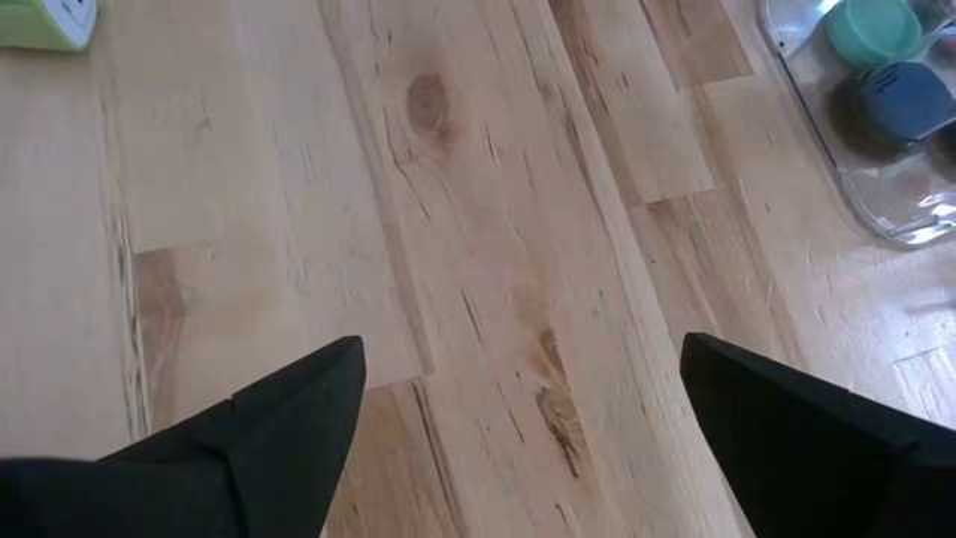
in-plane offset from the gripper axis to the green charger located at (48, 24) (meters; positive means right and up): [-0.156, 0.076]
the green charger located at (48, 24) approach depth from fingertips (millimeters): 80
